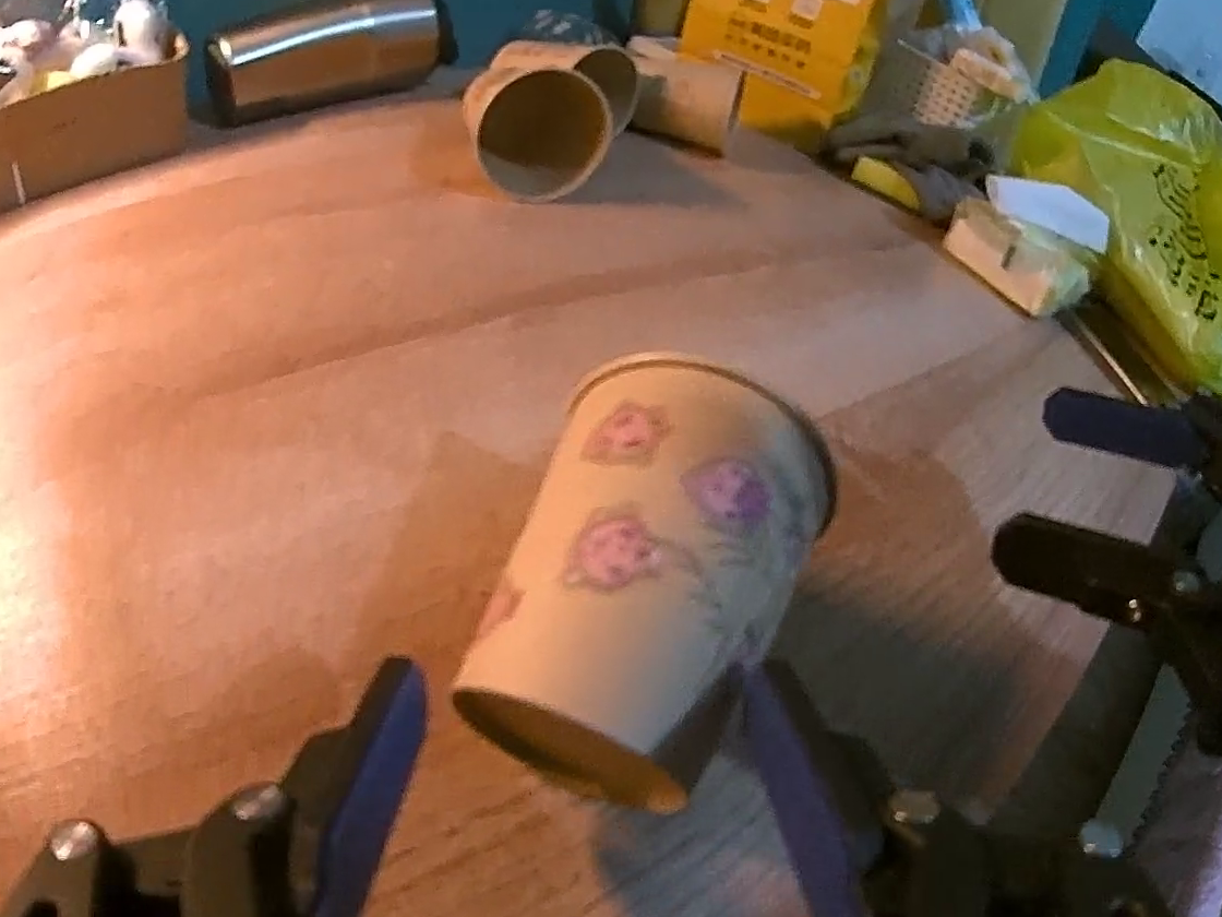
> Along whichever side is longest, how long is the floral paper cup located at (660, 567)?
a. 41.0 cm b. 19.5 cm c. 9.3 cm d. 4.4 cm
c.
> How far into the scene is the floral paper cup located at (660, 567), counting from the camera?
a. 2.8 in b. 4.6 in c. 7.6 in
b.
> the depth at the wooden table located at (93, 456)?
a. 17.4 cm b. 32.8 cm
a.
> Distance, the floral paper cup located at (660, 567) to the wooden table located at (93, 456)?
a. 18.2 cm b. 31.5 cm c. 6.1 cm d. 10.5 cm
a.
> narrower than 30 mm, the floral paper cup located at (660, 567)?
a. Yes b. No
b.
